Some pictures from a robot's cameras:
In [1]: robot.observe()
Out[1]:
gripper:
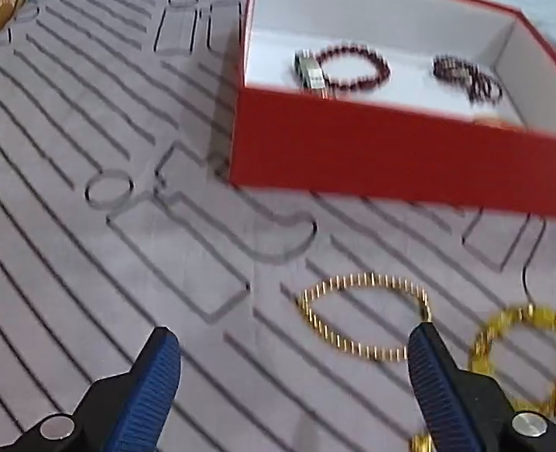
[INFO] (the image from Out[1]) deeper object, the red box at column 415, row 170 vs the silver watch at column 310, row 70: The silver watch
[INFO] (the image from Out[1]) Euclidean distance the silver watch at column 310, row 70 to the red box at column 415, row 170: 11.3 centimetres
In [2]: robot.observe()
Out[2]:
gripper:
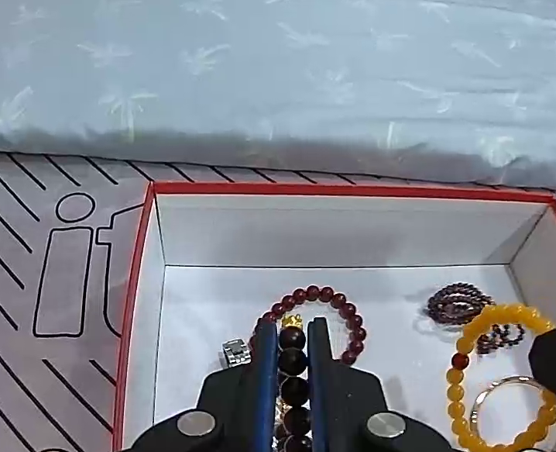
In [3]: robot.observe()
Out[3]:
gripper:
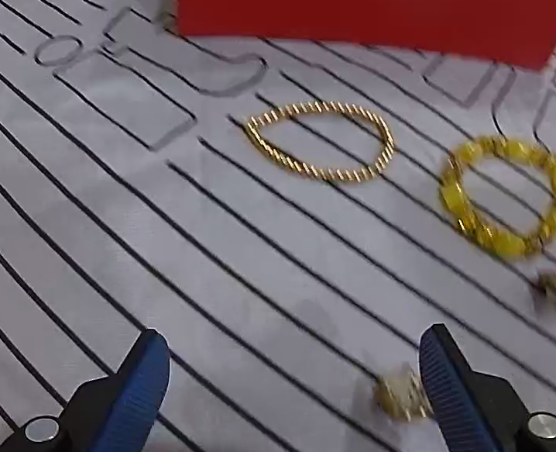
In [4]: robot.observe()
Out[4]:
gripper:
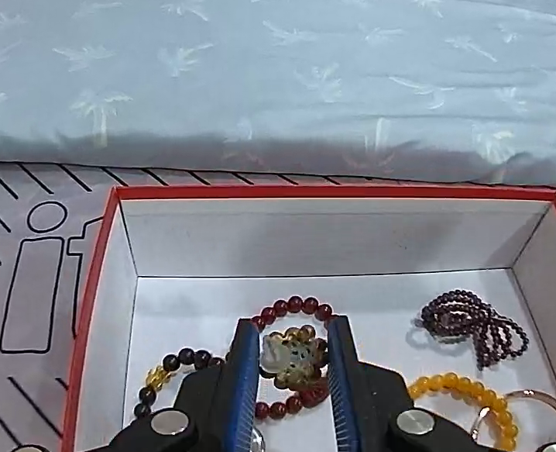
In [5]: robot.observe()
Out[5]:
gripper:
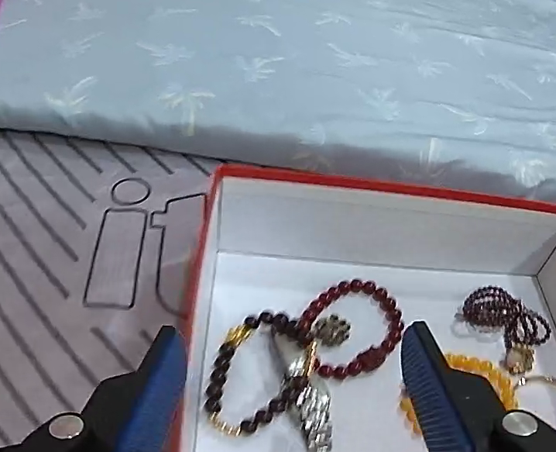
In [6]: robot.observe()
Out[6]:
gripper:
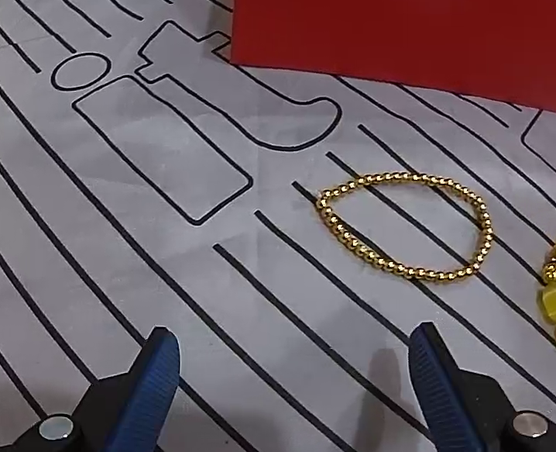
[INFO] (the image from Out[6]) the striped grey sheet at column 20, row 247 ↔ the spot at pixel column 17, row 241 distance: 0.3 centimetres
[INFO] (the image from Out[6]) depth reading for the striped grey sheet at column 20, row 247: 13.9 centimetres
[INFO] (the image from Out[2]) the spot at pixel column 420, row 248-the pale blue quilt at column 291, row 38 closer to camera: The spot at pixel column 420, row 248
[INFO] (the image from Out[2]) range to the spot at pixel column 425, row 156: 31.1 centimetres
